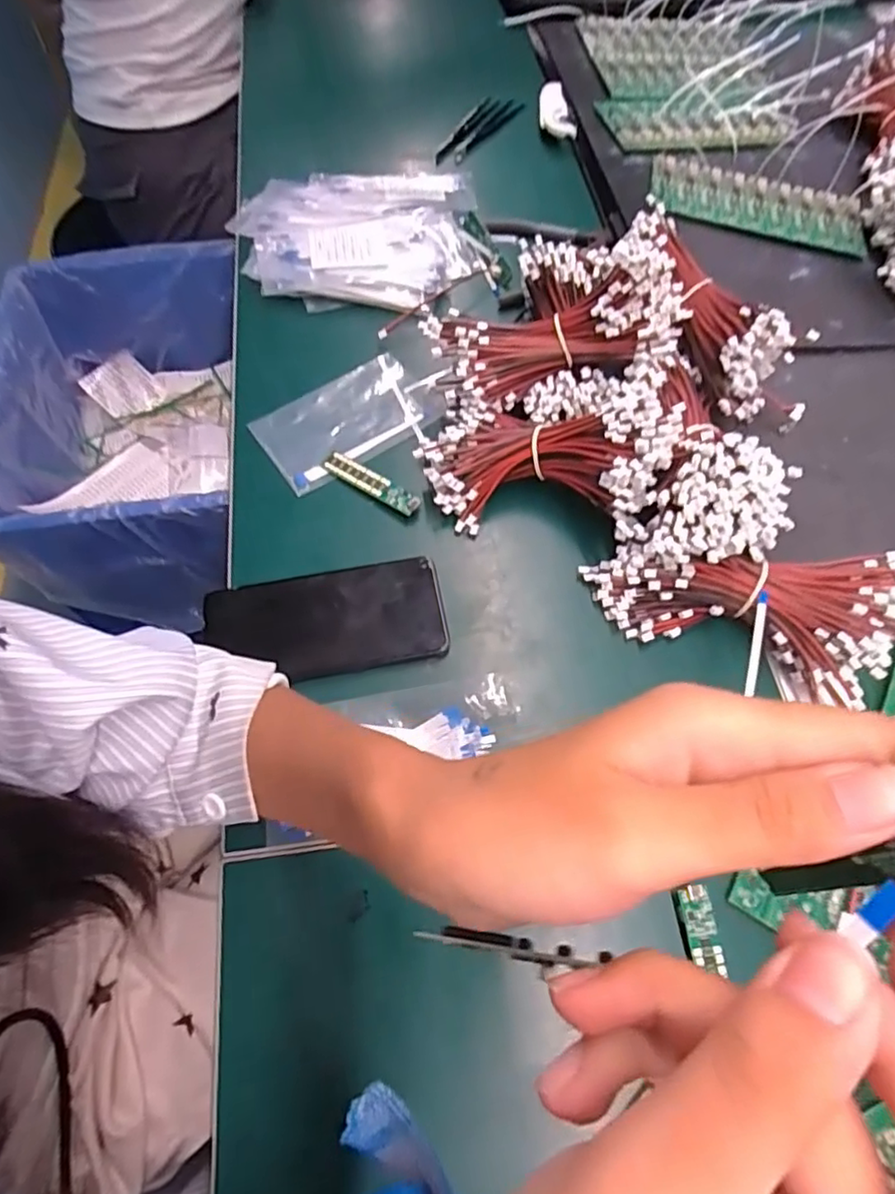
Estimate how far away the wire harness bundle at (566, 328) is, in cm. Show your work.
Opposite edges: (438, 352), (678, 281)
Physical span parallel to the image plane ≈ 17.7 cm
Span in the image = √((678 − 438)² + (352 − 281)²) = 250 px
Focal length ≈ 620 px
Distance from the camera = focal length × physical span / span in the image = 620 × 17.7 / 250 = 43.9 cm
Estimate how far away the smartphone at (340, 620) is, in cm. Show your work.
Opposite edges: (203, 642), (442, 602)
Physical span parallel to the image plane ≈ 16.0 cm
Span in the image = √((442 − 203)² + (642 − 602)²) = 242 px
Distance from the camera = focal length × physical span / span in the image = 620 × 16.0 / 242 = 41.0 cm
